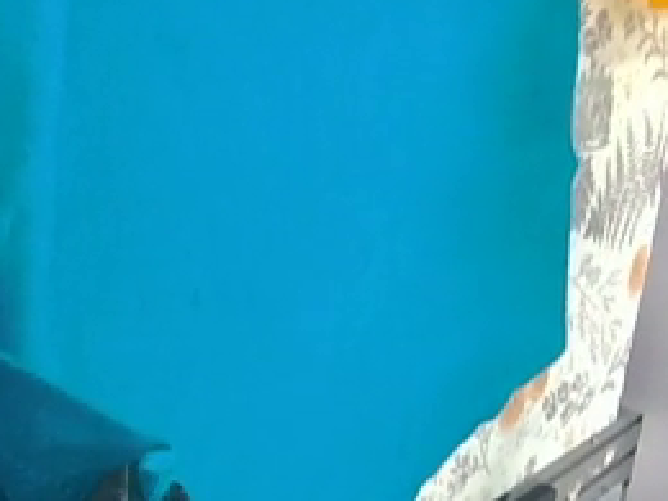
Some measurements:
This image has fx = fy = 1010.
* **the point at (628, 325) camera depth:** 81.2 cm
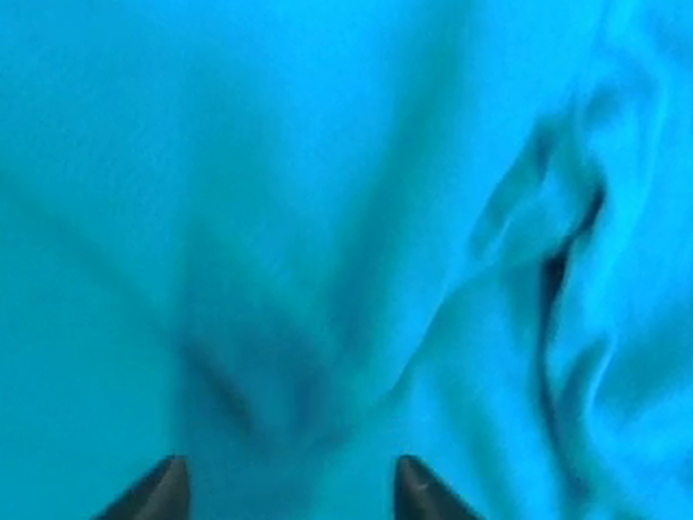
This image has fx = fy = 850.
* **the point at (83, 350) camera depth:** 15.8 cm
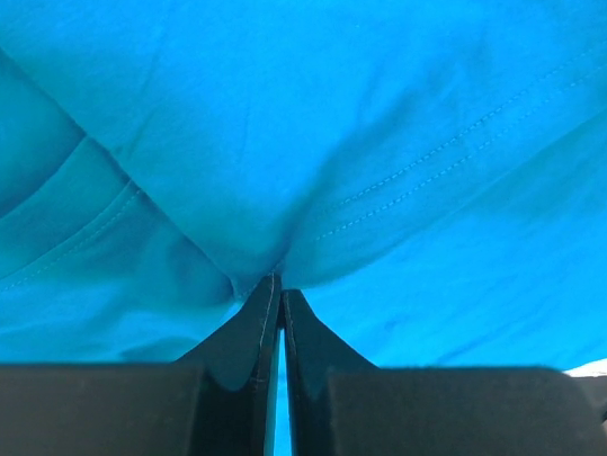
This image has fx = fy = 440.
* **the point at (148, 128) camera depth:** 11.6 cm
